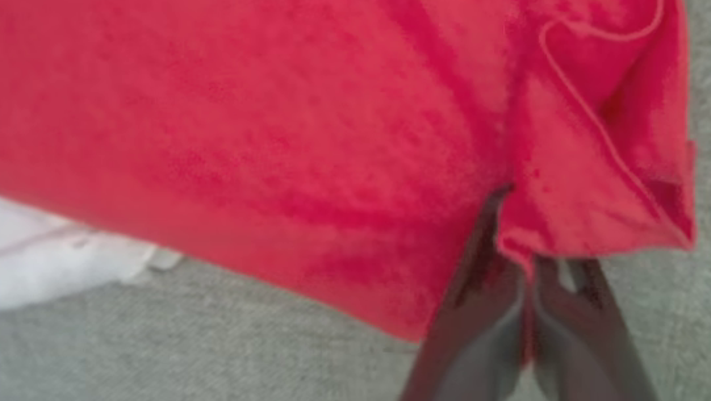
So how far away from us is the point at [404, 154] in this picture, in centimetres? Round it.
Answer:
9 centimetres
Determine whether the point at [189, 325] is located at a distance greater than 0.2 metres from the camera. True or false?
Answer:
false
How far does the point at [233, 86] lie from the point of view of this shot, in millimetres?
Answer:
91 millimetres
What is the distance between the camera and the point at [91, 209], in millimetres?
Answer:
108 millimetres
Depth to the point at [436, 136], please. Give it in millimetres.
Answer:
85 millimetres
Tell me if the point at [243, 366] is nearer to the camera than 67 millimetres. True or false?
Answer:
false
